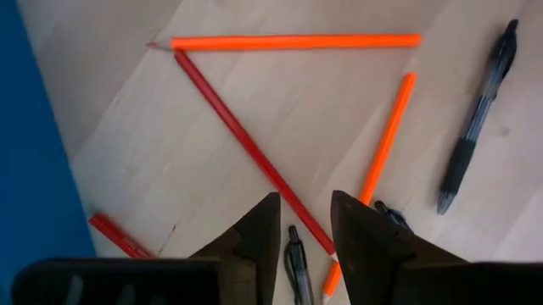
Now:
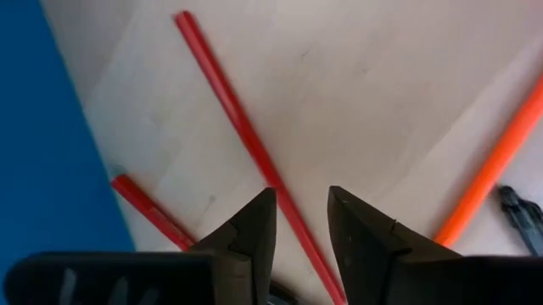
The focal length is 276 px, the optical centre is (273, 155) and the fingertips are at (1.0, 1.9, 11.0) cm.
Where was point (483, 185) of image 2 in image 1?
[364, 200]
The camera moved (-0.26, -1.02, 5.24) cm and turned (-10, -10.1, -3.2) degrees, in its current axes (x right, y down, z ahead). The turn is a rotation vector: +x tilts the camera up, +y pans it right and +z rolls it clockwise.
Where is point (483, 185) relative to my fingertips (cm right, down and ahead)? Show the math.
Same point in image 1: (364, 200)
Lens distortion: small
With the camera's turn undone = (364, 200) rotated by (10, 10.1, 3.2) degrees = (418, 160)
Parallax in x = 418 - 483 = -65 px
Pixels from centre = 418 - 273 = 145 px
Depth = (focal length * move right - pixels from centre * move ahead) / parallax = (276 * (-0.26) - 145 * 5.24) / (-65) = (-71.76 - 759.8) / (-65) = -831.56 / (-65) = 12.8 cm
Right of the camera = (x - centre x) * depth / focal length = (483 - 273) * 12.8 / 276 = 9.7 cm
Down from the camera = (y - centre y) * depth / focal length = (185 - 155) * 12.8 / 276 = 1.4 cm
From the fingertips = (right, down, depth) - fingertips = (9.7, 1.4, 12.8) - (1.0, 1.9, 11.0) = (8.7, -0.5, 1.8) cm
Would the fingertips close on that exact spot? no
